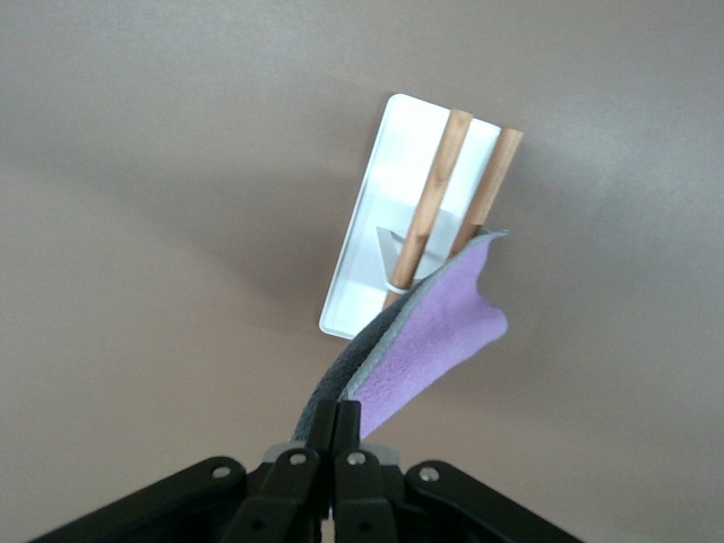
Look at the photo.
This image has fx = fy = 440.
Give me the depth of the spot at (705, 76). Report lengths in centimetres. It's about 37.5cm away.
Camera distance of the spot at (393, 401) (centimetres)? Approximately 20.4cm.
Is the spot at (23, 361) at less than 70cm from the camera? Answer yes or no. Yes.
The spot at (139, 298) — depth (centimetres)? Around 44.5cm.
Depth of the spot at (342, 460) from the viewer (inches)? 4.7in.
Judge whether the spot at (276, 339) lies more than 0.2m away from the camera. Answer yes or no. Yes.
